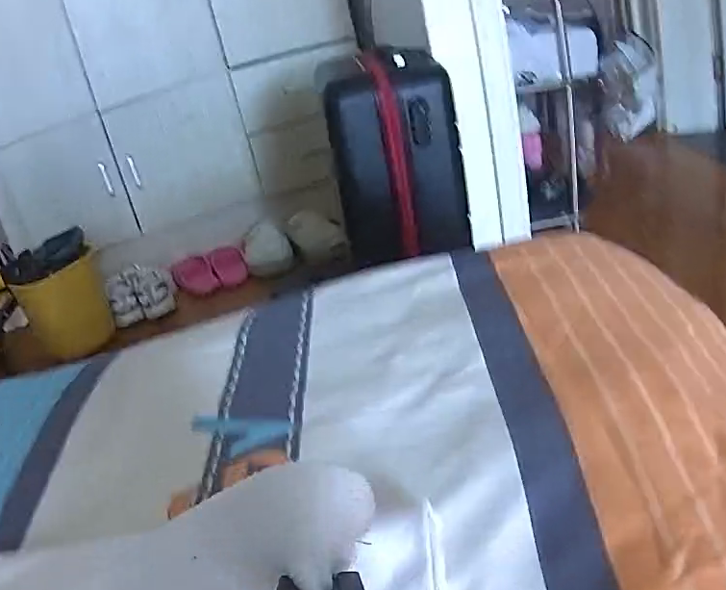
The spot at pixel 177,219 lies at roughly 1.97 metres from the camera.
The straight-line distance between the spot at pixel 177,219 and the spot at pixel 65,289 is 0.46 metres.
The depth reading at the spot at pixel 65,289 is 1.59 metres.
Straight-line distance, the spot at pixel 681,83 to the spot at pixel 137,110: 1.89 metres.
